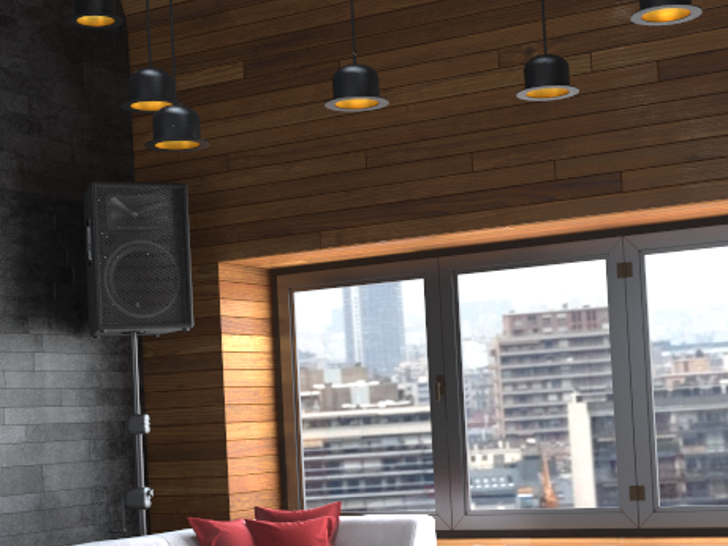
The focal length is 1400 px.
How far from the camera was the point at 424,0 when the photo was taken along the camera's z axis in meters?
6.55

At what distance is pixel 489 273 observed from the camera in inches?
268

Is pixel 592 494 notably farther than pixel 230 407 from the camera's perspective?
No

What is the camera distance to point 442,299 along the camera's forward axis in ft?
22.7

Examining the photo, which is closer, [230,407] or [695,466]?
[695,466]

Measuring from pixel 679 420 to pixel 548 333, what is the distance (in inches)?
29.9

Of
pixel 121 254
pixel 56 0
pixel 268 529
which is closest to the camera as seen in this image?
pixel 268 529

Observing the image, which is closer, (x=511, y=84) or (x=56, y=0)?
(x=511, y=84)

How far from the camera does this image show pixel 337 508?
6377 mm

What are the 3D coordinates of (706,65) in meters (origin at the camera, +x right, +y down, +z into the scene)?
(1.42, -0.86, 5.85)

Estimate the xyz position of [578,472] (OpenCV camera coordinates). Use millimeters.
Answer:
(1005, 934, 6502)

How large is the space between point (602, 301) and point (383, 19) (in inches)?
65.5

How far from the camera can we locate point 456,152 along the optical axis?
21.0 ft

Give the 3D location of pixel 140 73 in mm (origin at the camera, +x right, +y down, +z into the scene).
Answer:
(-752, -667, 4818)

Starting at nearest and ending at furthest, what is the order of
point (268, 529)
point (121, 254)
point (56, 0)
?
point (268, 529) → point (121, 254) → point (56, 0)

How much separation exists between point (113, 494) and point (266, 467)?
798 mm

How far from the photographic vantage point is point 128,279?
21.5ft

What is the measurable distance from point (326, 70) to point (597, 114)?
1.41 m

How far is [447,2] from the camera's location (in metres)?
6.49

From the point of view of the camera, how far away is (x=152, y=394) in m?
7.21

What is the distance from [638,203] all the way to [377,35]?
1.54 meters

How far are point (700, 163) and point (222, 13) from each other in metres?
2.61

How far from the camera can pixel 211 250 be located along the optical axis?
23.2 ft
